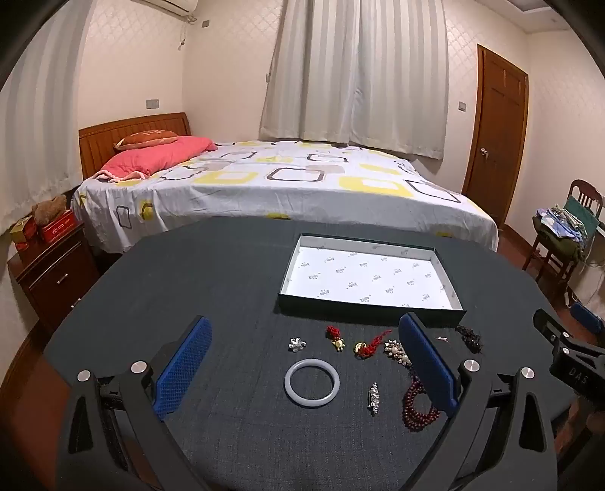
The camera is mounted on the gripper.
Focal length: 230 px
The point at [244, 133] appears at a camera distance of 1.922 meters.
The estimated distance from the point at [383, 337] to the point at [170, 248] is 0.521 meters.
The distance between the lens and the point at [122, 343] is 0.264 meters.
